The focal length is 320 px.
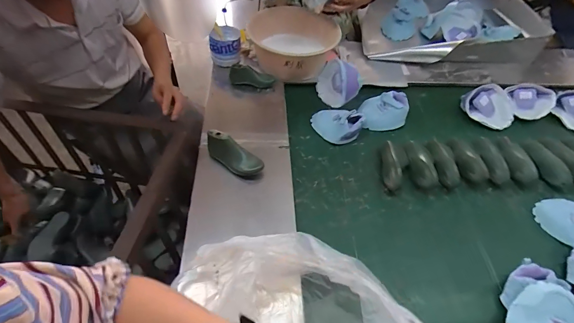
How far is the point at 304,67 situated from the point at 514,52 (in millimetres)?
800

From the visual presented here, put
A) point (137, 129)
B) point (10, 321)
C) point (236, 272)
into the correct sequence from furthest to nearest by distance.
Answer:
point (137, 129) > point (236, 272) > point (10, 321)

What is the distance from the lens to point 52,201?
1006 millimetres

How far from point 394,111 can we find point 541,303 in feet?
1.944

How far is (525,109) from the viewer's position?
1.068m

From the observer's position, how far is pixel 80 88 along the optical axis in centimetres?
87.0

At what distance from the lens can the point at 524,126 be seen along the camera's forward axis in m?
1.020

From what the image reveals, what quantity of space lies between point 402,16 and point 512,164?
70.9cm

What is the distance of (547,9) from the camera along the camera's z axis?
1.270m

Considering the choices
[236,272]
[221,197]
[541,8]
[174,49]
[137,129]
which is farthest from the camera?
[174,49]

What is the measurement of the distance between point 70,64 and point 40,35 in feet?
0.288

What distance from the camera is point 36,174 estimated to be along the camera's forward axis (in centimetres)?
112.5

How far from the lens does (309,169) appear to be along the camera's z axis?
0.882m

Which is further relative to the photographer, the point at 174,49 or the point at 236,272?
the point at 174,49

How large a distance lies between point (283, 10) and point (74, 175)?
3.124ft

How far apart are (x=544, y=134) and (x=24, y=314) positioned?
1252mm

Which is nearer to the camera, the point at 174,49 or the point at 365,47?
the point at 365,47

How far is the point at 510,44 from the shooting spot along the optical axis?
1.179m

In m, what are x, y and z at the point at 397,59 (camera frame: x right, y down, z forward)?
(0.396, -0.367, 1.152)

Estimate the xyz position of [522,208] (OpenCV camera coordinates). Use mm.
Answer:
(612, 123, 836)

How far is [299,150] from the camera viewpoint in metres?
0.928

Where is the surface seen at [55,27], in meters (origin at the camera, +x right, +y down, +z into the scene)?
(-0.551, -0.318, 0.766)
